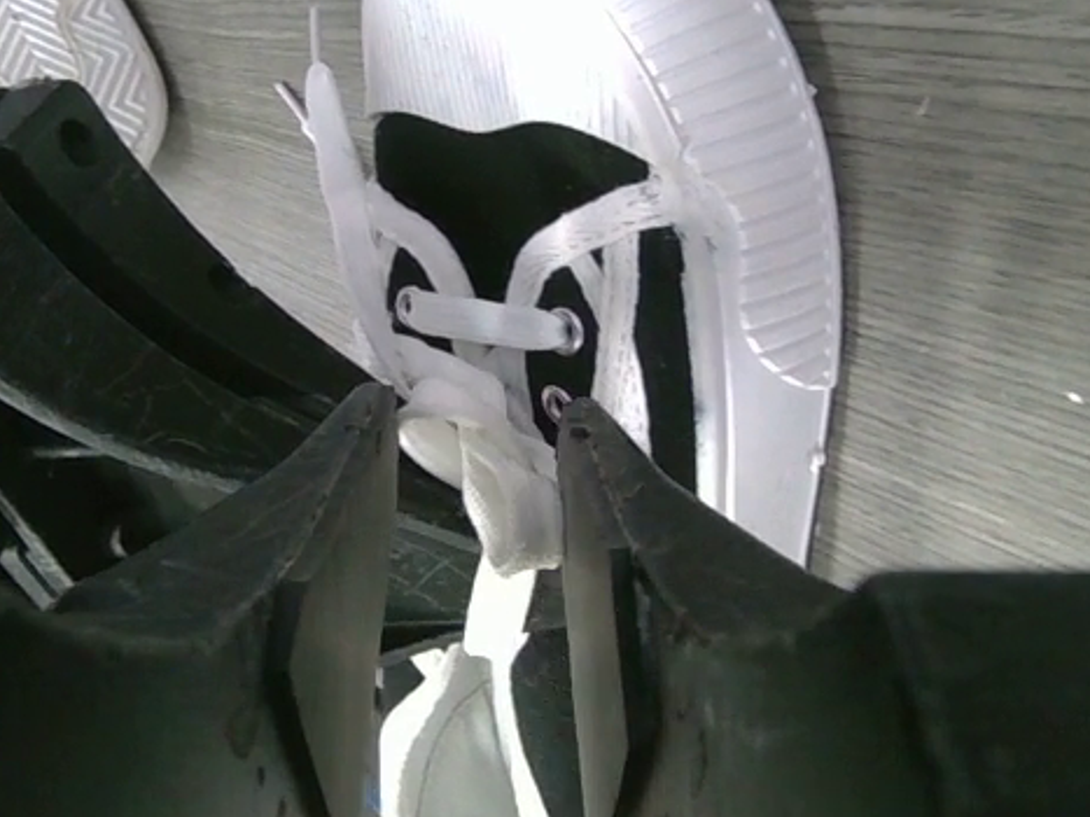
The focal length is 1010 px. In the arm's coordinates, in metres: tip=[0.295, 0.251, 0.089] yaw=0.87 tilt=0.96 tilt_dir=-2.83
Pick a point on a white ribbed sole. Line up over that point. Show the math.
White ribbed sole: at (566, 3)
Where the gripper would land: (630, 345)
Offset right in the picture ≈ -0.020 m
Offset up in the picture ≈ 0.054 m
Picture right, in the arm's axes = (cos(yaw), sin(yaw)) = (cos(0.87), sin(0.87)) = (0.645, 0.764)
Picture up, in the arm's axes = (-sin(yaw), cos(yaw)) = (-0.764, 0.645)
Move = offset right · picture right + offset up · picture up = -0.020 · (0.645, 0.764) + 0.054 · (-0.764, 0.645) = (-0.054, 0.020) m
Goal = tip + move = (0.295, 0.251) + (-0.054, 0.020) = (0.241, 0.271) m
Length of the move = √((-0.054)² + 0.020²) = 0.058 m
Already lined up (within 0.02 m)? 0.058 ≥ 0.02, so no
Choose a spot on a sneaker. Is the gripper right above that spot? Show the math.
Sneaker: at (587, 234)
Where the gripper would land: (630, 345)
Offset right in the picture ≈ -0.011 m
Offset up in the picture ≈ 0.017 m
Picture right, in the arm's axes = (cos(yaw), sin(yaw)) = (cos(0.87), sin(0.87)) = (0.645, 0.764)
Picture up, in the arm's axes = (-sin(yaw), cos(yaw)) = (-0.764, 0.645)
Move = offset right · picture right + offset up · picture up = -0.011 · (0.645, 0.764) + 0.017 · (-0.764, 0.645) = (-0.020, 0.003) m
Goal = tip + move = (0.295, 0.251) + (-0.020, 0.003) = (0.275, 0.254) m
Length of the move = √((-0.020)² + 0.003²) = 0.02022 m
Lined up (within 0.02 m)? 0.02022 ≥ 0.02, so no
